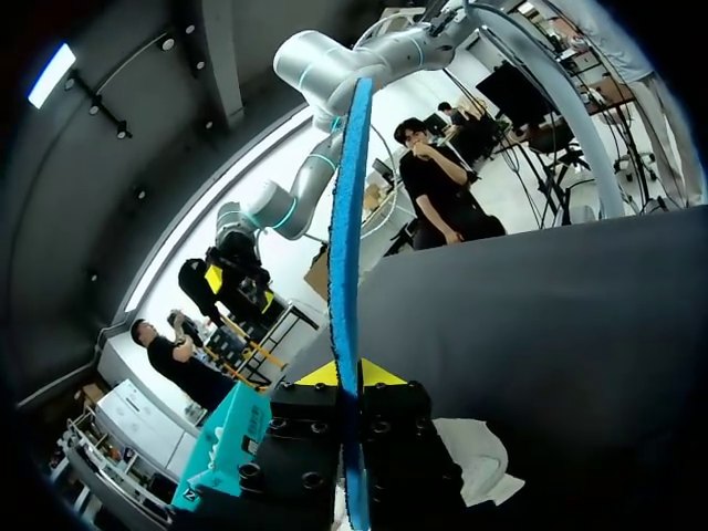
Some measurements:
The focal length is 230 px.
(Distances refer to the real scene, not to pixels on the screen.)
direct distance the point at (x=352, y=143)–the point at (x=290, y=287) = 3.1 metres.
distant one of the point at (x=280, y=303), the point at (x=352, y=143) = The point at (x=280, y=303).
the point at (x=241, y=325) depth estimate = 2.5 metres.
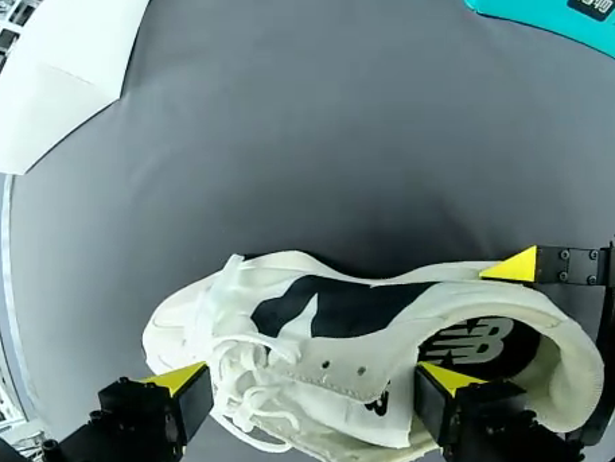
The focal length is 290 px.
direct distance the point at (x=466, y=57)–the point at (x=148, y=266) = 0.3 metres.
distant one of the point at (x=148, y=266), the point at (x=324, y=155) = The point at (x=148, y=266).
the point at (x=104, y=103) depth estimate = 0.3 metres.
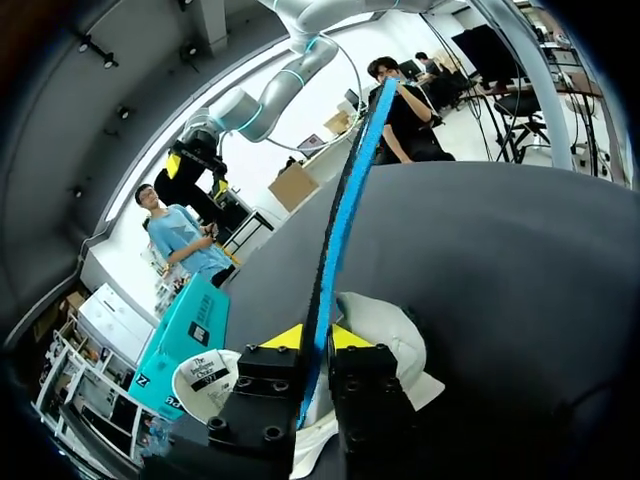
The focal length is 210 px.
direct distance the point at (x=238, y=209)–the point at (x=302, y=261) = 2.3 metres.
distant one of the point at (x=238, y=209), the point at (x=234, y=335) = The point at (x=238, y=209).
the point at (x=198, y=172) depth estimate = 0.4 metres.
